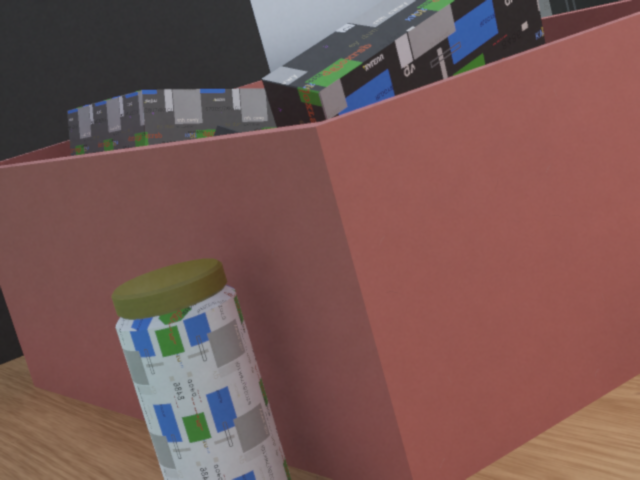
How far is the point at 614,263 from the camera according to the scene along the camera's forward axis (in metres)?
0.73

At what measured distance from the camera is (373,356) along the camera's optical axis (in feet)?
2.08

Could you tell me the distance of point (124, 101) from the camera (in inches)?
39.44

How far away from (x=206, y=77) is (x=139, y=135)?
1.421 feet

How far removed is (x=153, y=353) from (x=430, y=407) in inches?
6.25

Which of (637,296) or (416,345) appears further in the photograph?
(637,296)

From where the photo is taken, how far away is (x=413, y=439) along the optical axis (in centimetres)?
64.2

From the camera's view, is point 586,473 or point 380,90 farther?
point 380,90

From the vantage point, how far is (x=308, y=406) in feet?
2.33

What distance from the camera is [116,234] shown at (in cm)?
85.7

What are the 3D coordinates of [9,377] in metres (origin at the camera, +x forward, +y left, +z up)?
(1.206, 0.324, -0.143)

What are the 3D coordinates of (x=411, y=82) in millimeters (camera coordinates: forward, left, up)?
(794, -63, 108)

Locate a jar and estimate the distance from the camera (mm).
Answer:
(197,375), 654 mm

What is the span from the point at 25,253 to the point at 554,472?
1.858 ft

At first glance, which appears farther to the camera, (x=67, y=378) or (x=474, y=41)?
(x=67, y=378)

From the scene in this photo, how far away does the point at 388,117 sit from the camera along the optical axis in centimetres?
63.1

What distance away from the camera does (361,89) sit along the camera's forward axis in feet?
2.50

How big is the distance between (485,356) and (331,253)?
11.5cm
